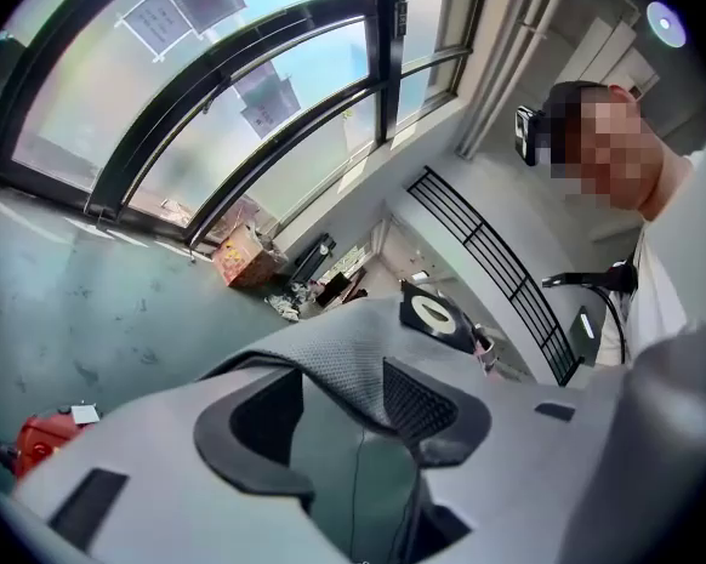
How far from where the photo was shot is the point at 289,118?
3.647 ft

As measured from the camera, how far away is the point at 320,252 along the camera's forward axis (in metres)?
2.644

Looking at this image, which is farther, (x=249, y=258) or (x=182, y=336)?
(x=249, y=258)

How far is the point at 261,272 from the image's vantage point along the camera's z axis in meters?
1.807

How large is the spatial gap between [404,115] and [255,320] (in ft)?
10.678

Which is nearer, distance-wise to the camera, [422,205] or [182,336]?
[182,336]

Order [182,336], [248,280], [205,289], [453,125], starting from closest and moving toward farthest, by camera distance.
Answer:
[182,336] < [205,289] < [248,280] < [453,125]

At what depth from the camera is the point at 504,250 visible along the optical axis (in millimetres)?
3058

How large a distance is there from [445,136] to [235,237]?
12.000ft

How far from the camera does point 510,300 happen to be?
306.0cm

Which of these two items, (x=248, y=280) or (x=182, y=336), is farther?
(x=248, y=280)

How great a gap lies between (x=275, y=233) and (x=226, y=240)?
72.9cm

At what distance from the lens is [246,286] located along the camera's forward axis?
1815 mm

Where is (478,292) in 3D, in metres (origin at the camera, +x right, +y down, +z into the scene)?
(2.345, 0.216, 3.077)

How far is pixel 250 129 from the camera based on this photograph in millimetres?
986

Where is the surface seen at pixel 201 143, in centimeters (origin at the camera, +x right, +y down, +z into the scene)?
(-99.8, -91.4, 81.9)

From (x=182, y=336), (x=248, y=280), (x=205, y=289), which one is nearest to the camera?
(x=182, y=336)

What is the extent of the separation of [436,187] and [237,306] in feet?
12.484

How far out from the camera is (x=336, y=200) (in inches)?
85.47

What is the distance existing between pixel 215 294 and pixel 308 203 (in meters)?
1.513

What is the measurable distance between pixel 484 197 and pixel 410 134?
2.098m

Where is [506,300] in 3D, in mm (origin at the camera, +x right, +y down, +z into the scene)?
(3004, 375, 3021)

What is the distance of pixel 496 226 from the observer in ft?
9.990
